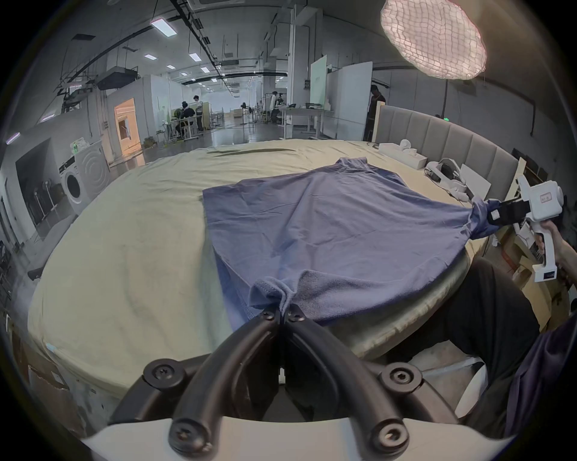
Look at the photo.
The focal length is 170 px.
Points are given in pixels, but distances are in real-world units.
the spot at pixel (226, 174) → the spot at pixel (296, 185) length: 0.25 meters.
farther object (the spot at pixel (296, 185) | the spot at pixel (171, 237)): The spot at pixel (296, 185).
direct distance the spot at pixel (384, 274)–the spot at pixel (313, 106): 4.05 meters.
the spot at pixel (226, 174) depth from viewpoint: 0.52 meters.
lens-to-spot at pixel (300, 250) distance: 0.24 meters.
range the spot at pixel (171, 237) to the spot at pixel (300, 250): 0.25 meters.
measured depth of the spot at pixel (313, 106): 3.09 meters.
